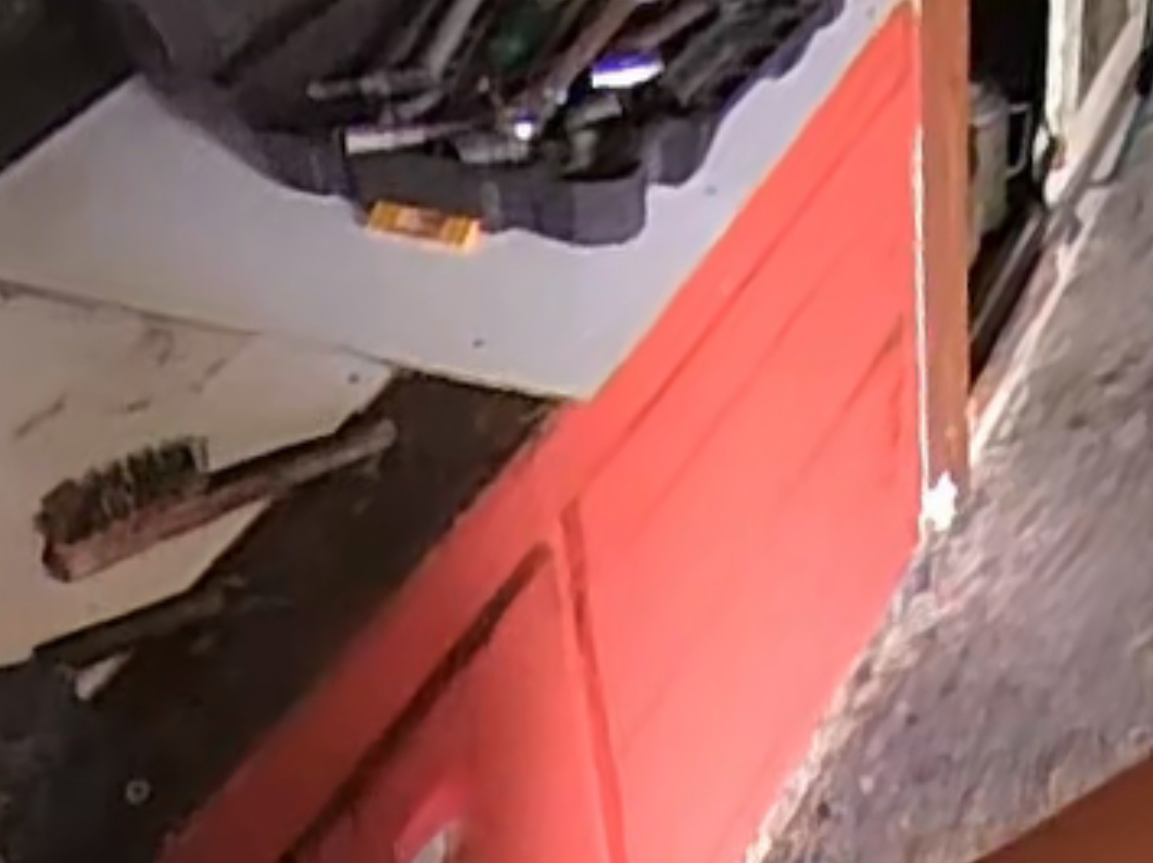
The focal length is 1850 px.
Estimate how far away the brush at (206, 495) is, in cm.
107.6
